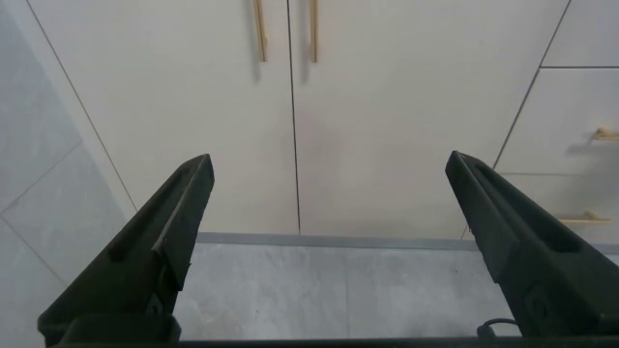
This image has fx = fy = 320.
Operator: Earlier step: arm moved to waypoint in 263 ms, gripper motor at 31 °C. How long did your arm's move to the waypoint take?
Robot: 263 ms
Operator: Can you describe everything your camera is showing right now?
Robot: I'm facing a set of pale cabinets with slim brass-coloured handles, standing on a grey tiled floor. Two black gripper fingers reach in from the left and right, and a short piece of dark cable shows near the bottom edge.
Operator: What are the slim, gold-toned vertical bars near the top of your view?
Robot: They are handles on the cabinet doors.
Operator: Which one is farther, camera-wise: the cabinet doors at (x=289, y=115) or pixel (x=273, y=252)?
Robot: Pixel (x=273, y=252)
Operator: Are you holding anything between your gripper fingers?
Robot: No, the space between my fingers is empty.
